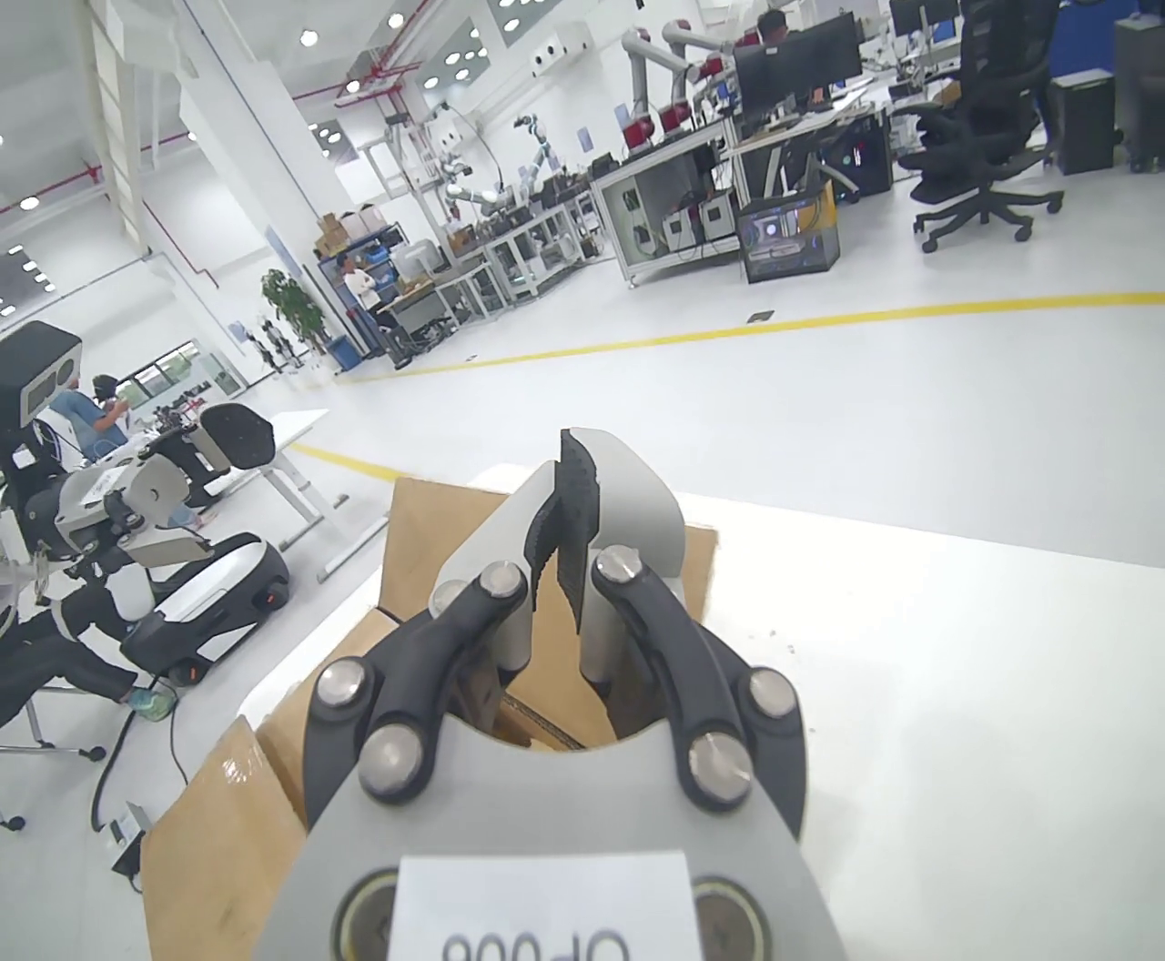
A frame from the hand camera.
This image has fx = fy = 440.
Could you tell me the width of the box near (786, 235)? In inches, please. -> Around 17.8in across.
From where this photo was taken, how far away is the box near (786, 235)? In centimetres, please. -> The camera is 208.8cm from the box near (786, 235).
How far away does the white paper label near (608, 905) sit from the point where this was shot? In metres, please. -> 0.041m from the camera.
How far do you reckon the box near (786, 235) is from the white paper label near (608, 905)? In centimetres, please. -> Roughly 259.6cm.
